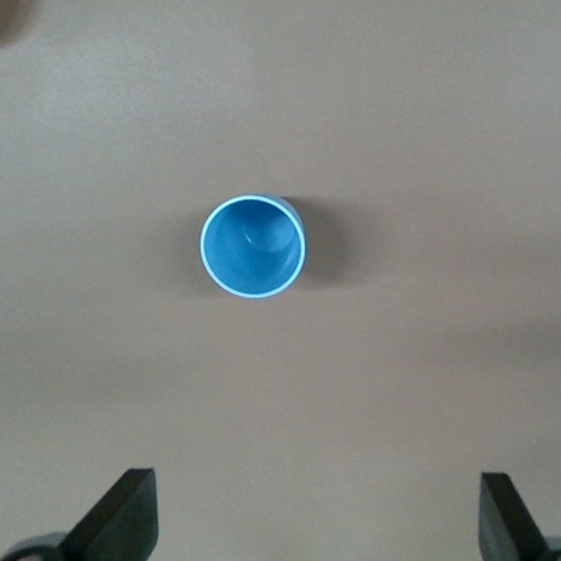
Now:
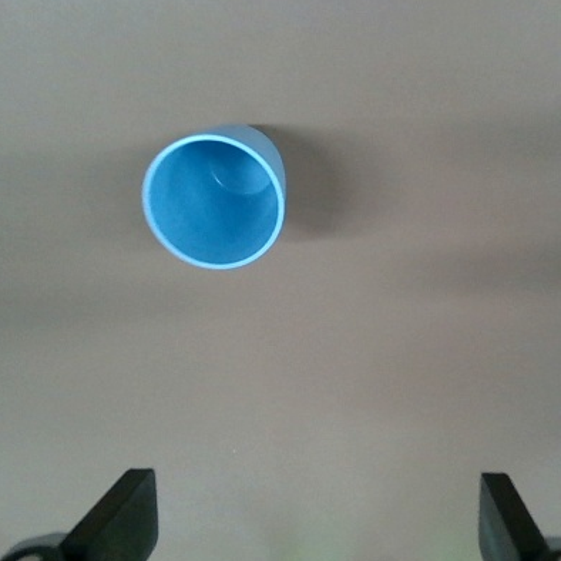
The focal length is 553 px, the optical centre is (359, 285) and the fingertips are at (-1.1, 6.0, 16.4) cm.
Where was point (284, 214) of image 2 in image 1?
[305, 256]
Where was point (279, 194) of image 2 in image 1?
[302, 239]
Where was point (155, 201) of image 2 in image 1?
[207, 245]
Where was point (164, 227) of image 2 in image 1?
[212, 264]
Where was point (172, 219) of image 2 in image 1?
[218, 260]
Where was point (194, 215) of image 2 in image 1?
[233, 262]
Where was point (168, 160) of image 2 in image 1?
[218, 216]
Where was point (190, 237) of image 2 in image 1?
[230, 274]
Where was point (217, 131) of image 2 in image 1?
[256, 194]
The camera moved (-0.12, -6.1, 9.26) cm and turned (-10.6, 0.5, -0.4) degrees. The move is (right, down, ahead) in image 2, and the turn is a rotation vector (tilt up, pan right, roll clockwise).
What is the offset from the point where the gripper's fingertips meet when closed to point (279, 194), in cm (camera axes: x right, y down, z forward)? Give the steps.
Same point in image 1: (302, 239)
Lens distortion: small
Corrected for the turn = (302, 239) rotated by (10.6, -0.5, 0.4) degrees = (296, 133)
Disparity in y = 133 - 194 = -61 px
Pixels from centre = 133 - 285 = -152 px
Depth = (focal length * move down - pixels from centre * move ahead) / disparity = (553 * (-6.1) - (-152) * 9.26) / (-61) = (-3373.3 - (-1407.52)) / (-61) = -1965.78 / (-61) = 32.2 cm
Right of the camera = (x - centre x) * depth / focal length = (279 - 359) * 32.2 / 553 = -4.7 cm
Down from the camera = (y - centre y) * depth / focal length = (194 - 285) * 32.2 / 553 = -5.3 cm
Offset = (right, down, depth) - fingertips = (-4.7, -5.3, 32.2) - (-1.1, 6.0, 16.4) = (-3.6, -11.3, 15.8) cm
Would closing now pinch that exact spot? no
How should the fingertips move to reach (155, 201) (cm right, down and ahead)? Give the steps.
Same point in image 1: (207, 245)
Lens distortion: small
Corrected for the turn = (207, 245) rotated by (10.6, -0.5, 0.4) degrees = (198, 138)
Disparity in y = 138 - 201 = -63 px
Pixels from centre = 138 - 285 = -147 px
Depth = (focal length * move down - pixels from centre * move ahead) / disparity = (553 * (-6.1) - (-147) * 9.26) / (-63) = (-3373.3 - (-1361.22)) / (-63) = -2012.08 / (-63) = 31.9 cm
Right of the camera = (x - centre x) * depth / focal length = (155 - 359) * 31.9 / 553 = -11.8 cm
Down from the camera = (y - centre y) * depth / focal length = (201 - 285) * 31.9 / 553 = -4.8 cm
Offset = (right, down, depth) - fingertips = (-11.8, -4.8, 31.9) - (-1.1, 6.0, 16.4) = (-10.7, -10.8, 15.5) cm
Would closing now pinch that exact spot? no
